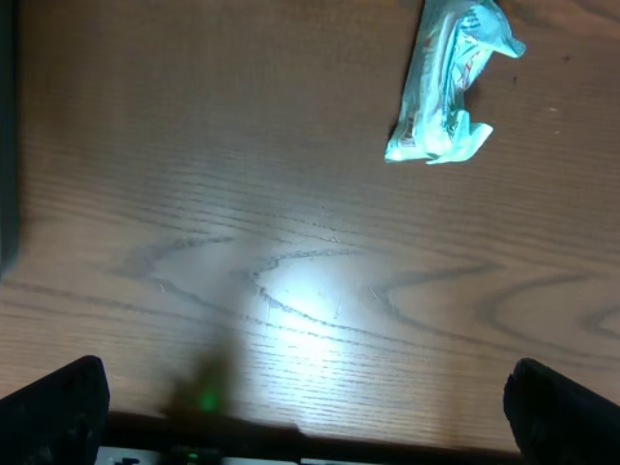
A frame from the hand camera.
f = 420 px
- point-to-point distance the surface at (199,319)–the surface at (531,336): 12 inches
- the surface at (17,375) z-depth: 15 inches
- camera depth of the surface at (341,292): 14 inches
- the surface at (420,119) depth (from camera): 11 inches
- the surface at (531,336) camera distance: 15 inches
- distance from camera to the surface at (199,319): 14 inches
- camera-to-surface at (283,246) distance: 14 inches
